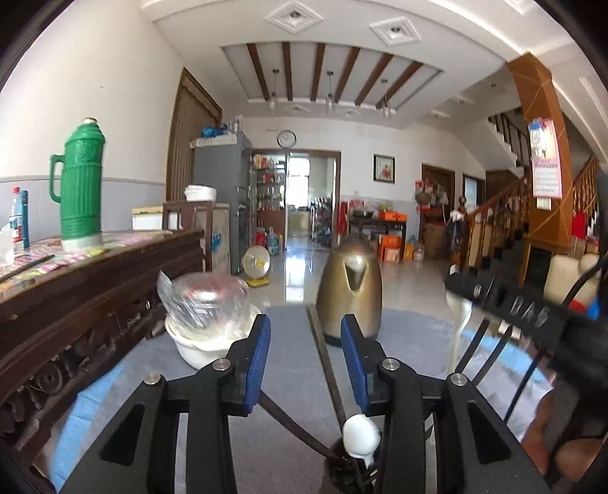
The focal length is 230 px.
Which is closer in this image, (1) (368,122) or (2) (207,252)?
(2) (207,252)

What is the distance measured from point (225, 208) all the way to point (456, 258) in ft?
9.91

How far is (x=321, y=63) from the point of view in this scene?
7.014ft

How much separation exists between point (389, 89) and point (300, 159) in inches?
90.89

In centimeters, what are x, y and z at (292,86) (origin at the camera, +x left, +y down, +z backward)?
(17.0, -268.3, -287.6)

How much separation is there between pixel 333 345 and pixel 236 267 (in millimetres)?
2491

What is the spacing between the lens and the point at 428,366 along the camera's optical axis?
388 millimetres

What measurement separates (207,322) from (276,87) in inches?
148.94

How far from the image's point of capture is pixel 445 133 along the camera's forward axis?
402.6 centimetres

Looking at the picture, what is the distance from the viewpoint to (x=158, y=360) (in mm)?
364

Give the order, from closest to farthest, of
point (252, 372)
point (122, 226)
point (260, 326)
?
point (252, 372)
point (260, 326)
point (122, 226)

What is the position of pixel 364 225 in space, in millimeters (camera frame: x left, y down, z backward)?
(-1096, -635, -4077)

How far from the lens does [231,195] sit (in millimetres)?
2668

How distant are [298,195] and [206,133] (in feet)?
8.37

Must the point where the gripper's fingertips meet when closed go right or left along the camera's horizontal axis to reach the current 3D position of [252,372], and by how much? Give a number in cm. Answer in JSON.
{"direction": "left", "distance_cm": 1.8}

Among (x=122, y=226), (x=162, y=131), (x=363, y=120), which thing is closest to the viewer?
(x=122, y=226)

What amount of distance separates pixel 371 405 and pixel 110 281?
49.0 cm

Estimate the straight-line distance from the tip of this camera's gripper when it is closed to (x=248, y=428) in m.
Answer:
0.25

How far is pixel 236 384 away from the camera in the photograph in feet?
0.23

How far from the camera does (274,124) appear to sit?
4044mm

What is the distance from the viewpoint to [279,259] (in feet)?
12.98

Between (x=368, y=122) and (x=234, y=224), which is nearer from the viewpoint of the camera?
(x=234, y=224)

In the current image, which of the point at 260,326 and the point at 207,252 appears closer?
the point at 260,326

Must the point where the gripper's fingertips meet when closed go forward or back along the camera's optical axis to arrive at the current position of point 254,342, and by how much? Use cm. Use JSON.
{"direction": "back", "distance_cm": 3.8}

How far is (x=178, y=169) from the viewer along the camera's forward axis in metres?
2.24

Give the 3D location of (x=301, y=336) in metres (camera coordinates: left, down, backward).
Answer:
(0.005, 0.175, -0.519)

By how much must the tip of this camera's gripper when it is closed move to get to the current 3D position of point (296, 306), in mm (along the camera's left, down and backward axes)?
(21, 102, -549)
